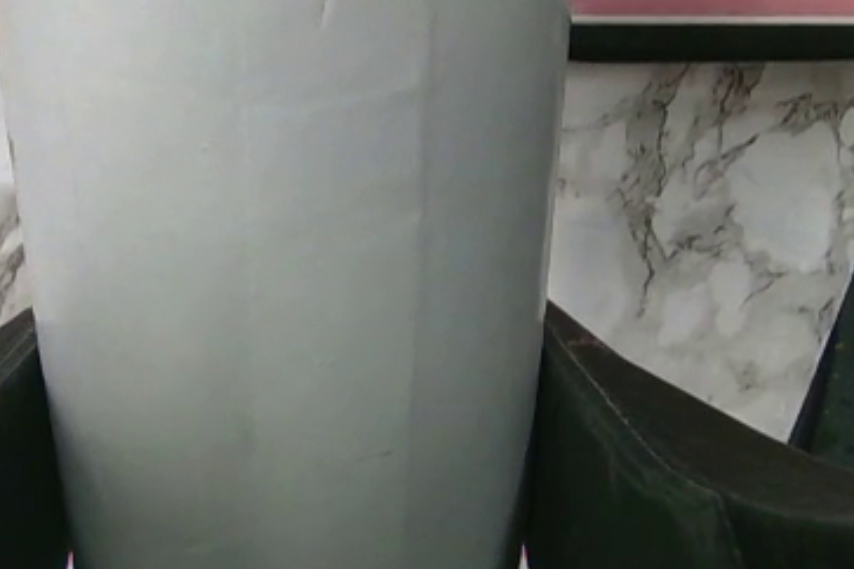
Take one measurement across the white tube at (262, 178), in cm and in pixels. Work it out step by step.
True span ≈ 5.4 cm
Edge pixels: (17, 178), (551, 178)
Span in the image = 551 - 17 = 534 px
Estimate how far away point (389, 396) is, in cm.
8.8
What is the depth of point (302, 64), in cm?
7.6
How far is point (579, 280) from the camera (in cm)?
34.6
